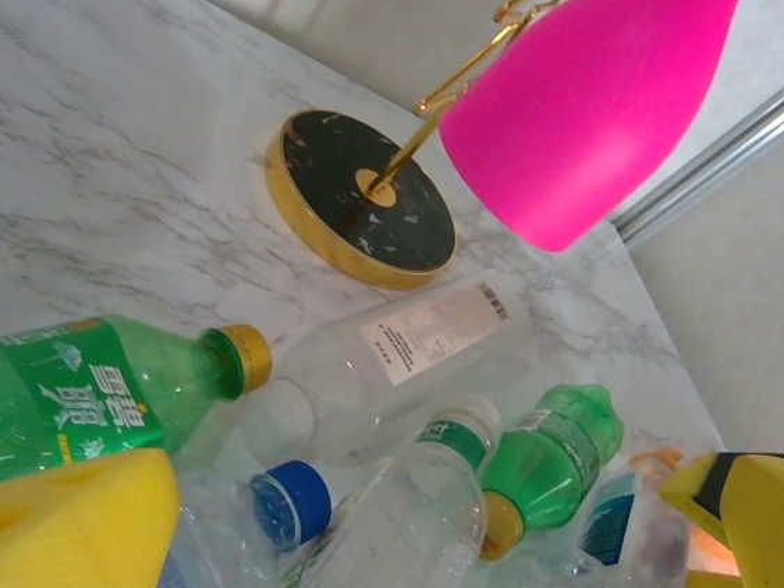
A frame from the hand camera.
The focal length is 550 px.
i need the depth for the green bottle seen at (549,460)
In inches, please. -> Roughly 11.8 in.
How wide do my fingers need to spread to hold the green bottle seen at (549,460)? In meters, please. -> Approximately 0.055 m.
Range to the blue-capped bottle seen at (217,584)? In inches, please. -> Close to 6.5 in.
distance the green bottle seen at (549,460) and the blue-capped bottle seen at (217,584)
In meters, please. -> They're about 0.185 m apart.
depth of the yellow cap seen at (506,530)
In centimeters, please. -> 26.9 cm or so.
